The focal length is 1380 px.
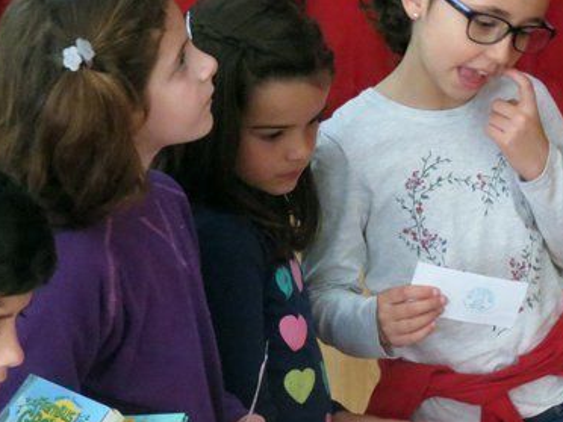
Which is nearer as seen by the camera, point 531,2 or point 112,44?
point 112,44

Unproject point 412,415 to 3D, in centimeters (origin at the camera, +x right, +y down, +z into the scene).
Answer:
(20, 31, 208)

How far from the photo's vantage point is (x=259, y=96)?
182 cm

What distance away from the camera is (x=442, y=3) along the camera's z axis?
6.62 feet

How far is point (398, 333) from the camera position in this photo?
194 centimetres

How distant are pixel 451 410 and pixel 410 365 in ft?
0.31

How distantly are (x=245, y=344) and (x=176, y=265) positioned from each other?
0.23 m

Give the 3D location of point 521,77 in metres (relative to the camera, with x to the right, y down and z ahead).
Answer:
(0.35, -0.19, 2.04)

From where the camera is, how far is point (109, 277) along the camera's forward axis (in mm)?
1550

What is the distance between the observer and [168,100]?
1.61m

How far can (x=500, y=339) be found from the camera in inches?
80.6

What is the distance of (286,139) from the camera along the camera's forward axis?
1.83 meters

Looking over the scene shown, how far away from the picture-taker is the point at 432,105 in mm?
2108

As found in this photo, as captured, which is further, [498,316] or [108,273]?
[498,316]

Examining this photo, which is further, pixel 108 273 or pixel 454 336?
pixel 454 336

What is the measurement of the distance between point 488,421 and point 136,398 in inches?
26.1

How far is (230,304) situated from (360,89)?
1.32 m

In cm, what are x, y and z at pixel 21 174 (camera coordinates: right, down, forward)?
(-29, -4, 153)

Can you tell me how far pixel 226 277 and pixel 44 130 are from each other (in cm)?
39

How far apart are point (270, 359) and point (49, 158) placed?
0.50 meters

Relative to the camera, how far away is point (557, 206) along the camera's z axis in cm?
202
